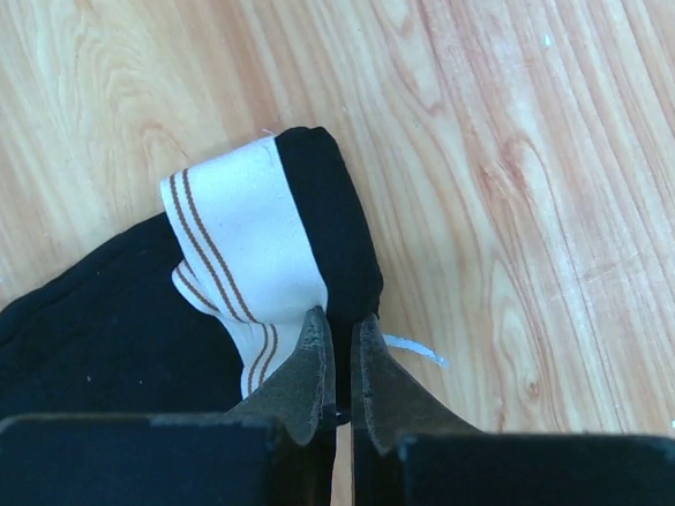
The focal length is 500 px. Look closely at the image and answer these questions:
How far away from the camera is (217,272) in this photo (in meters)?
0.159

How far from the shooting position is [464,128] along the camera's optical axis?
0.147m

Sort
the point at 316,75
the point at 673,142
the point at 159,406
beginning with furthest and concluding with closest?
the point at 159,406 > the point at 316,75 > the point at 673,142

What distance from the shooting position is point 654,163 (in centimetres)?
13.5

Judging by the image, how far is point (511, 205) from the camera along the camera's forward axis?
147 millimetres

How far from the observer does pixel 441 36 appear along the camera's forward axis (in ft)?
0.473

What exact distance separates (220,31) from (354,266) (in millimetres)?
87

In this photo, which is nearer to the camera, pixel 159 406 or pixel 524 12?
pixel 524 12

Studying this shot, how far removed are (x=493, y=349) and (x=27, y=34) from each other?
194 mm

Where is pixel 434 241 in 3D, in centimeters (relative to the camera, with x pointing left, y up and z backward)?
(-3.0, 0.4, -15.5)

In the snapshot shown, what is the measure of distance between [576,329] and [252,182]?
10.8 centimetres

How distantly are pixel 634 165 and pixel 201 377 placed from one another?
0.154 meters

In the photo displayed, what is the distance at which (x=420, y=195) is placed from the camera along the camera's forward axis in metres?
0.154

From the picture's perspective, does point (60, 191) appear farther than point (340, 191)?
Yes

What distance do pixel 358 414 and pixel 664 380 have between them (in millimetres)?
116

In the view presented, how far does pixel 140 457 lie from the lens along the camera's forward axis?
0.033 meters

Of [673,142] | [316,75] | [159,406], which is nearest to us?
[673,142]

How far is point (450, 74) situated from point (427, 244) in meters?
0.051

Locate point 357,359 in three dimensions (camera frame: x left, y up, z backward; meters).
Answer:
(-0.004, -0.022, -0.105)

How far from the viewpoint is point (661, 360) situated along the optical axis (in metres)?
0.143

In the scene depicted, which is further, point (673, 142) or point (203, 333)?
point (203, 333)

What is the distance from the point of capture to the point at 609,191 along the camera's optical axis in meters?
0.139

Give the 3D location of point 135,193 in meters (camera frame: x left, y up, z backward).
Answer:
(0.072, 0.021, -0.180)
